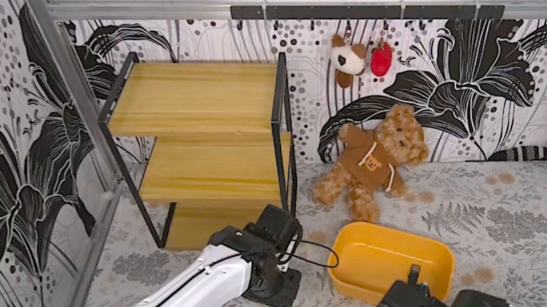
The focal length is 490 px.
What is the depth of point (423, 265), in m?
1.032
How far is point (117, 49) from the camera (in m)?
1.024
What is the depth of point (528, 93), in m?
1.122
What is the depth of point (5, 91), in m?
0.844
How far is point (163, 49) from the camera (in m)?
1.024
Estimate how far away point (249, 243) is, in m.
0.640
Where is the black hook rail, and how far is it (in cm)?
(237, 12), 91.9 cm
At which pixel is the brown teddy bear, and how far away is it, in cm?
(374, 163), 112.2 cm
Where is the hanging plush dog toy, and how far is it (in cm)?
(348, 61), 96.2 cm
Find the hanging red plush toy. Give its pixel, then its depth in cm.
(381, 57), 96.0 cm
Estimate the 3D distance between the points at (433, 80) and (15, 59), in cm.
82.9
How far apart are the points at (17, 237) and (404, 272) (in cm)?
74.5
